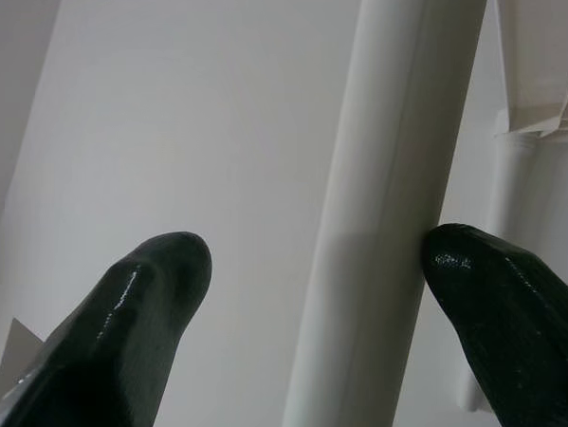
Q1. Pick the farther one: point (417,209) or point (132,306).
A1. point (417,209)

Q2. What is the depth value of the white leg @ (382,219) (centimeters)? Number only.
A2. 9.2

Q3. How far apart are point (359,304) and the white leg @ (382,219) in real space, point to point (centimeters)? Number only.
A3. 2.1

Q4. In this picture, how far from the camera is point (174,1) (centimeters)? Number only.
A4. 82.9

